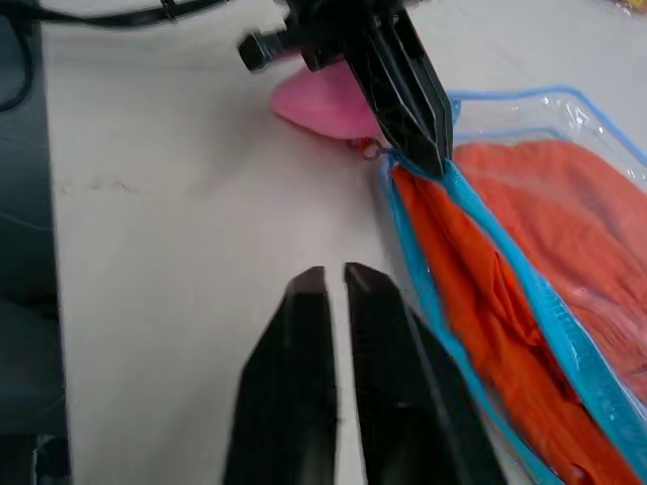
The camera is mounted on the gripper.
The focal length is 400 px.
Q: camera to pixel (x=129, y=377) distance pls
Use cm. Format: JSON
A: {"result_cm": 14.5}
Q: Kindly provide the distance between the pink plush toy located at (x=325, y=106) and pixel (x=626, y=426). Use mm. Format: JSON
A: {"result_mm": 187}
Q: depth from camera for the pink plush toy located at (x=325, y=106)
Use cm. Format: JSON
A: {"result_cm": 21.2}
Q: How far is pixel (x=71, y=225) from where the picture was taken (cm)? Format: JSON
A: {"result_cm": 18.0}
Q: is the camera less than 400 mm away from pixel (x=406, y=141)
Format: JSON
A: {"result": true}
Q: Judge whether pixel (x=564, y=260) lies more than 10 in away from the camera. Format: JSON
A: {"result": false}
